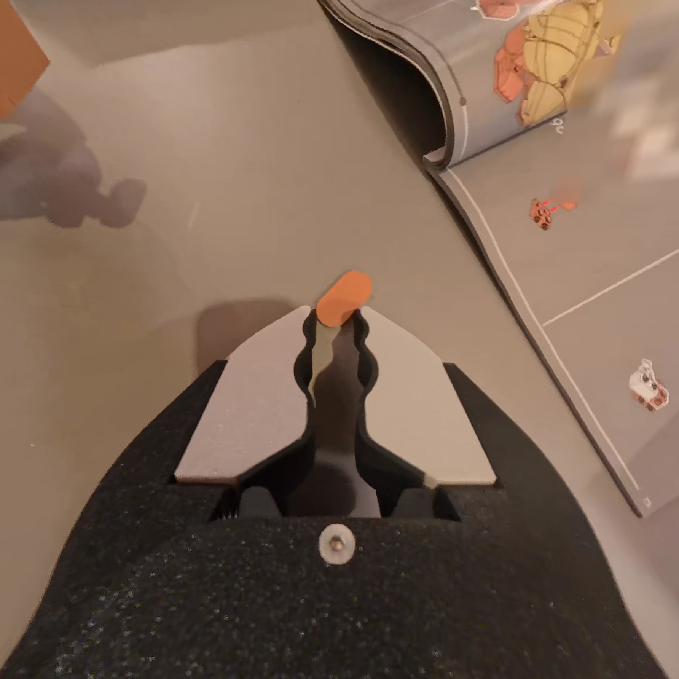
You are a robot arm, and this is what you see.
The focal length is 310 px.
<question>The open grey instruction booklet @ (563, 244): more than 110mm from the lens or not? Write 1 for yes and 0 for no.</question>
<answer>1</answer>
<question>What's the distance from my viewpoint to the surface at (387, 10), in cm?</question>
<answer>About 14.8cm.</answer>
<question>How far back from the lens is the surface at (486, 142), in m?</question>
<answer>About 0.143m.</answer>
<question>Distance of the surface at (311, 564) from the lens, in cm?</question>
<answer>About 4.8cm.</answer>
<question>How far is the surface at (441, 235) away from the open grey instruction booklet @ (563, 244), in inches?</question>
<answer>About 2.4in.</answer>
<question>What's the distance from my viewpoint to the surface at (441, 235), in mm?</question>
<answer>About 155mm.</answer>
